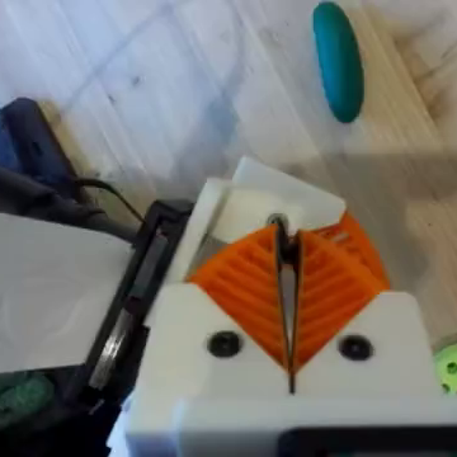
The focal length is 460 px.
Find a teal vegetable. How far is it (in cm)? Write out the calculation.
Position in the image: (338, 57)
Edges: (319, 65), (360, 57)
Span in the image = √((360 - 319)² + (65 - 57)²) = 42 px
True span ≈ 3.1 cm
Depth = focal length × true span / span in the image = 460 × 3.1 / 42 = 34.0 cm
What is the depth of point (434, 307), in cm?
38.3
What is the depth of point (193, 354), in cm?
11.2
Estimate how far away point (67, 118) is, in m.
0.402
